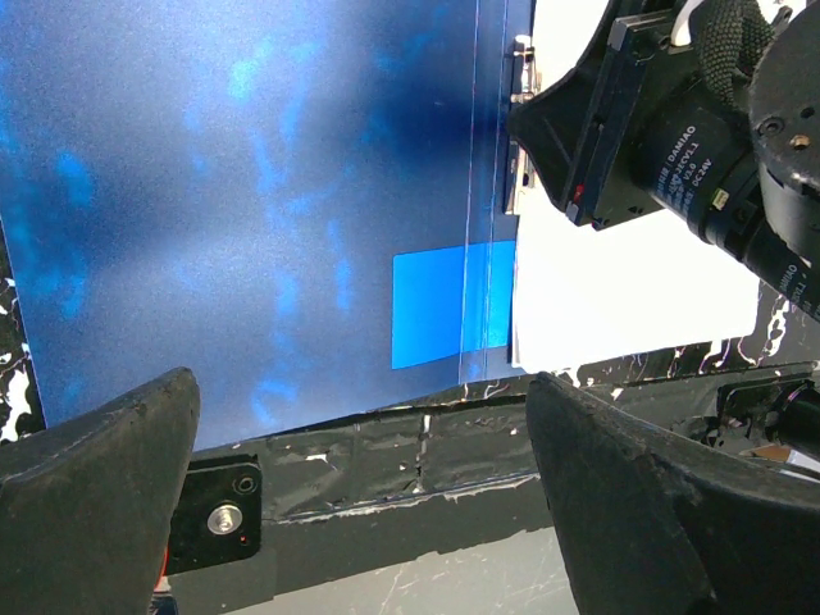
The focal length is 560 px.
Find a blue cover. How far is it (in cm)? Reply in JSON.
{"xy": [249, 147], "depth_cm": 27.3}
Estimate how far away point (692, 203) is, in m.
0.207
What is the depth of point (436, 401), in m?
0.371
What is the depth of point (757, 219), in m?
0.188
